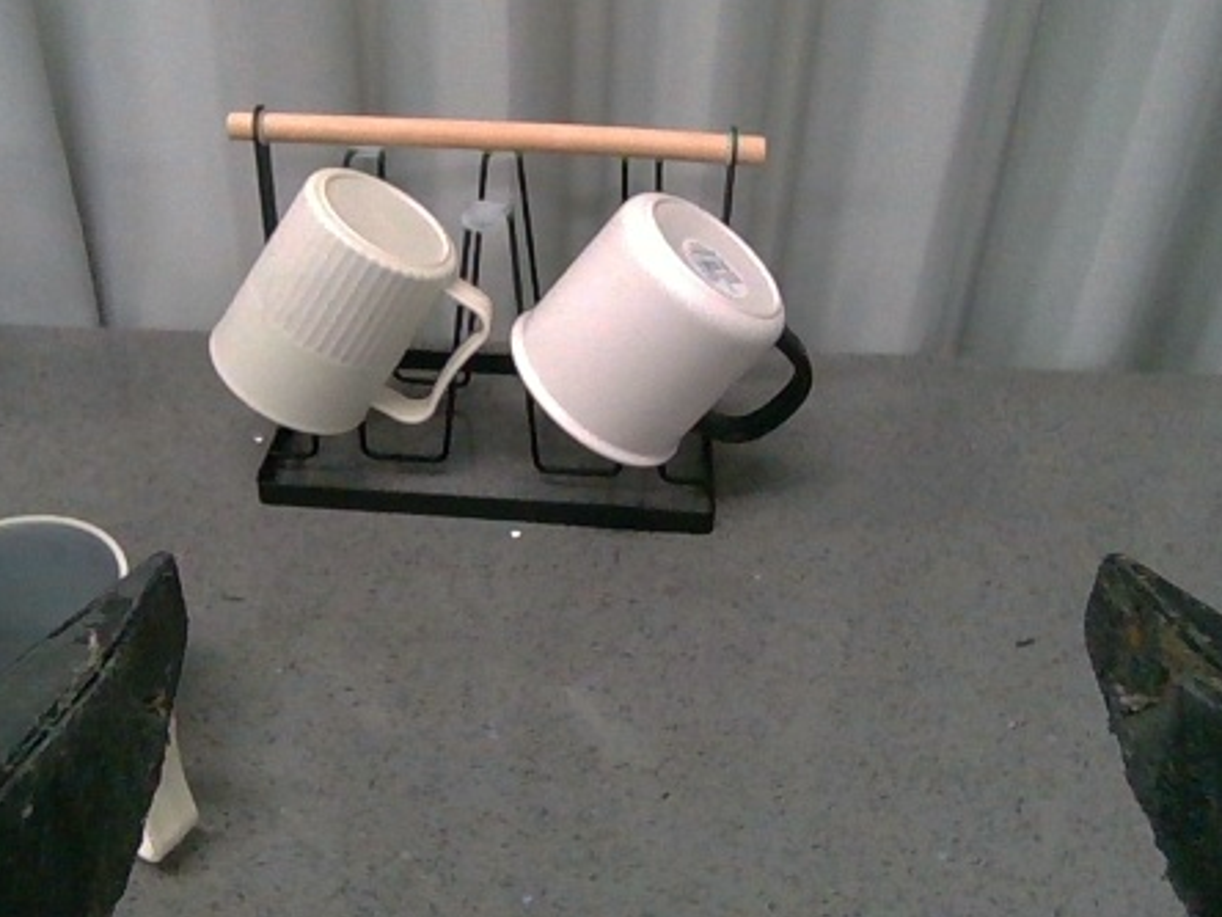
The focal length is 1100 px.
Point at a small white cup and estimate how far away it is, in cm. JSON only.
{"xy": [667, 309], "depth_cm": 44.2}
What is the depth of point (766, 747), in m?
0.427
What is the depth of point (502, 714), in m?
0.440
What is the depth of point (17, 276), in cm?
68.7
